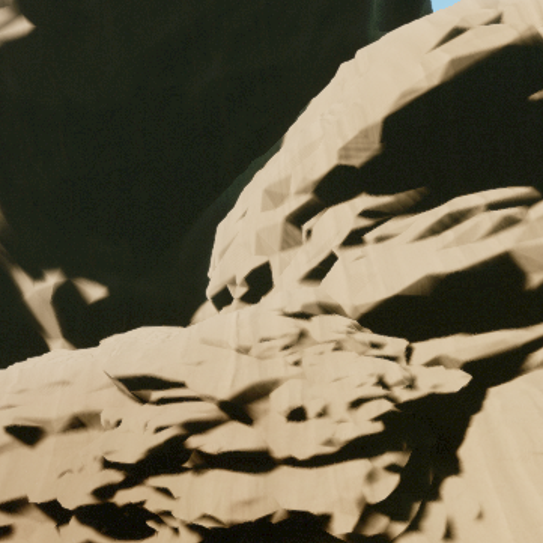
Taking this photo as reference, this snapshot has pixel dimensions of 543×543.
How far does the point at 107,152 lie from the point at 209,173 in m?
5.71

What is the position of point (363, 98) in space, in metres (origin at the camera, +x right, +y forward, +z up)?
(2.88, 15.42, 5.40)

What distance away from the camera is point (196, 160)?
93.8ft

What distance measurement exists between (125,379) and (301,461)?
182 inches

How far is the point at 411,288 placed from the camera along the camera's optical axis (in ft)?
41.3

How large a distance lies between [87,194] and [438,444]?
72.7ft

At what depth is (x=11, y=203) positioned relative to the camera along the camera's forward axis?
23.8 metres

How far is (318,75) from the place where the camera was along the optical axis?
30.7 metres

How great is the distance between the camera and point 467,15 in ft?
52.8

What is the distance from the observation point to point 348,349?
12.5 m

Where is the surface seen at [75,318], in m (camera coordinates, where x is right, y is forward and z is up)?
(-8.60, 21.16, -2.08)

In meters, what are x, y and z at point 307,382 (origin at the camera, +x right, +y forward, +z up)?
(0.86, 11.37, -2.68)

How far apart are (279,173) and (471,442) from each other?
10.2m

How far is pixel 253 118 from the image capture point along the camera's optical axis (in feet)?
97.4

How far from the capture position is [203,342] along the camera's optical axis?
12847 mm

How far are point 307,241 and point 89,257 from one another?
12590 millimetres

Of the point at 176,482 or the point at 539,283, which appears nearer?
the point at 176,482

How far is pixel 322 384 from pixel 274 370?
4.10 ft

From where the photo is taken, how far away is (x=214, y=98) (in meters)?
28.8

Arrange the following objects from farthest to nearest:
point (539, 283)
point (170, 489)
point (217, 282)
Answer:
point (217, 282) > point (539, 283) > point (170, 489)

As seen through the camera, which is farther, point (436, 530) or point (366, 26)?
point (366, 26)

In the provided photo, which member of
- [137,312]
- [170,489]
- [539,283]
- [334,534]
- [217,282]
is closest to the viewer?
[334,534]

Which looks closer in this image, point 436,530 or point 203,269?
point 436,530
